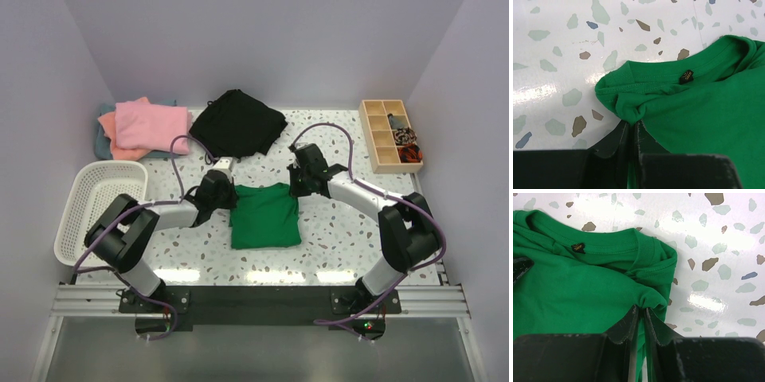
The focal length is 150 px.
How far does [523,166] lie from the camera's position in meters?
0.031

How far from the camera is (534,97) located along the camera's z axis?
5.34 inches

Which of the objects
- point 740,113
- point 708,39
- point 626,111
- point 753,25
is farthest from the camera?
point 753,25

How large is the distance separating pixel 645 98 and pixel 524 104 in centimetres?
10.8

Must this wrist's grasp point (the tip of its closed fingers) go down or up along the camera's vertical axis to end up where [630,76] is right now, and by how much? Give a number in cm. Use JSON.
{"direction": "up", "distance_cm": 4.3}

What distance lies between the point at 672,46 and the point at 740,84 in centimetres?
8.4

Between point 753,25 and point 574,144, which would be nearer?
point 574,144

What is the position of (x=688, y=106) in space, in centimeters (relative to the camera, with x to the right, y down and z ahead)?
(4.7, 1.0, 15.4)

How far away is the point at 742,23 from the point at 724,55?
66mm

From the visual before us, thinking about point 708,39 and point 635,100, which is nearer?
point 635,100

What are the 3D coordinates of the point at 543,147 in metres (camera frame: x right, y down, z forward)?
(-0.089, 0.047, 0.137)

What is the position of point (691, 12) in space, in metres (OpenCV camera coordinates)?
(0.061, -0.102, 0.187)

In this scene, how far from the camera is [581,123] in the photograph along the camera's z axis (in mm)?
147

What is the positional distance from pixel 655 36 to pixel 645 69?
0.138 feet

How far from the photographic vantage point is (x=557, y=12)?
14.2 cm

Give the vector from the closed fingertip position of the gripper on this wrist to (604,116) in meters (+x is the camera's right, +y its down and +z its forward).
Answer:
(-0.029, -0.003, 0.005)

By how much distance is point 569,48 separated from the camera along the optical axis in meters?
0.145

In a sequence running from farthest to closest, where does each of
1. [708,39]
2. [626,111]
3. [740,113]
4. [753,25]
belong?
[753,25], [708,39], [740,113], [626,111]

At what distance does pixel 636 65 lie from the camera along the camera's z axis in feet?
0.525

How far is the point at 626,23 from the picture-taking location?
0.162 m

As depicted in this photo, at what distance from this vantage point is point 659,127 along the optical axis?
154 millimetres

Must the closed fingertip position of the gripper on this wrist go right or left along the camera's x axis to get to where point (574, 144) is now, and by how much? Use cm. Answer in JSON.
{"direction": "left", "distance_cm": 5.5}

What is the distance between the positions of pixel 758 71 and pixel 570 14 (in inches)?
8.10

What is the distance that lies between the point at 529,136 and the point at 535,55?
0.239 ft

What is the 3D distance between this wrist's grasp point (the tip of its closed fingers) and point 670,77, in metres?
0.064

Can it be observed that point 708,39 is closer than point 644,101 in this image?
No

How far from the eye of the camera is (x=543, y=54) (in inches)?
5.45
